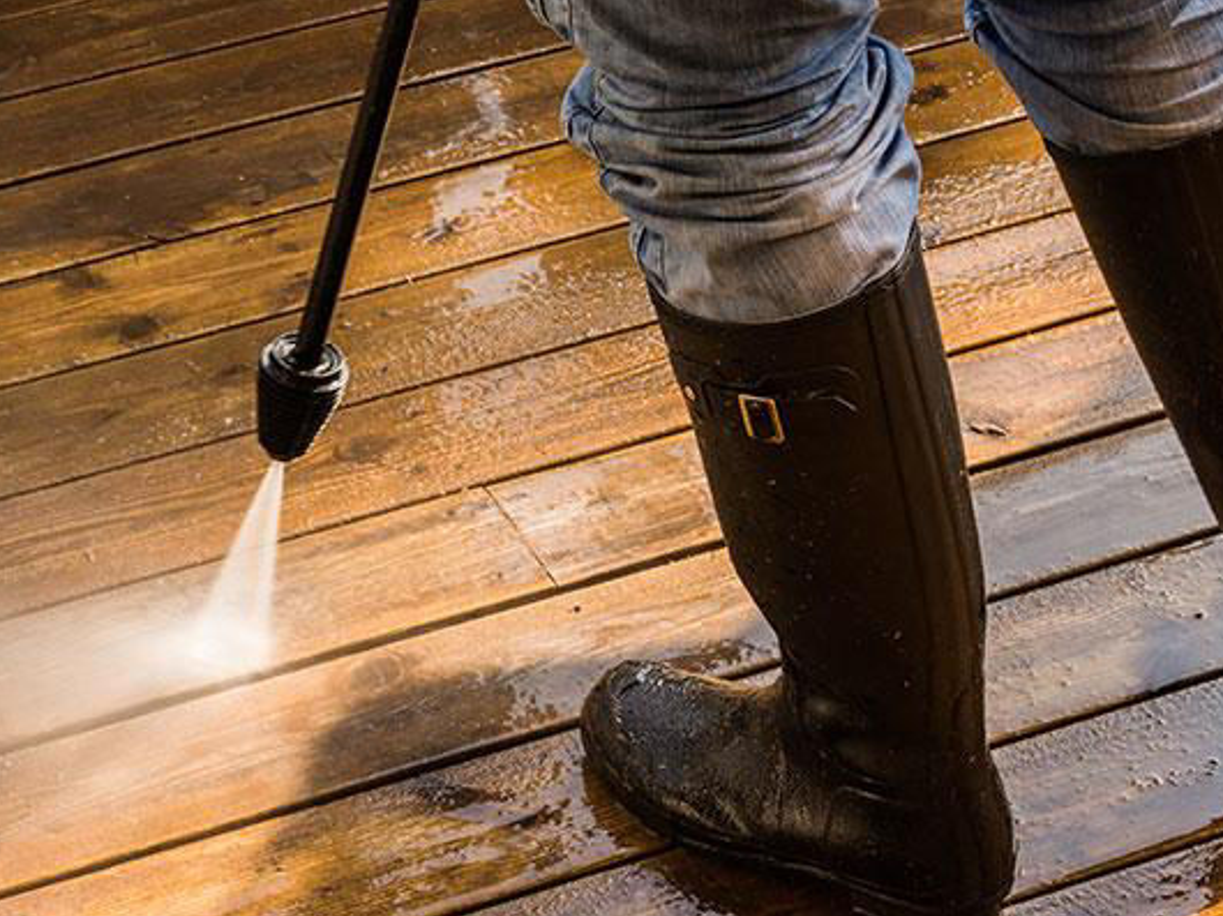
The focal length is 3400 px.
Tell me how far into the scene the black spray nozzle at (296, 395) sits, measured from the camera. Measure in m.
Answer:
2.23 meters
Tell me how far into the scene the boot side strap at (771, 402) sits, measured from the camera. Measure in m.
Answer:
1.83 meters
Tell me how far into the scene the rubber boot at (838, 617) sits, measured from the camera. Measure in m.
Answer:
1.90 meters
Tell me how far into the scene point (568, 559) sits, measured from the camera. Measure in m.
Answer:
2.41 meters
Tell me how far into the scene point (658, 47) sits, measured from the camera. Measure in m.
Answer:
1.69 meters
